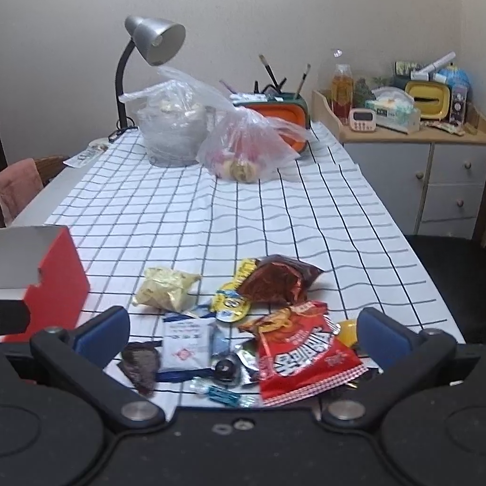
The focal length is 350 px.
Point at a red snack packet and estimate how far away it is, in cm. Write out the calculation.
Location: (282, 280)
Endpoints: (266, 302), (293, 258)
Size in the image = sqrt((293 - 266)^2 + (302 - 258)^2) = 52 px
Real size: about 6.3 cm
Depth = focal length * real size / size in the image = 350 * 6.3 / 52 = 42.4 cm
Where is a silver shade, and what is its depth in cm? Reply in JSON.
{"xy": [158, 39], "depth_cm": 78.9}
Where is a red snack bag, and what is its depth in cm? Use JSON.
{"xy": [303, 361], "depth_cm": 30.6}
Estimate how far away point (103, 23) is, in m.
0.99
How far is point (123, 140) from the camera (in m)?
0.98
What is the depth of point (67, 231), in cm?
43.1
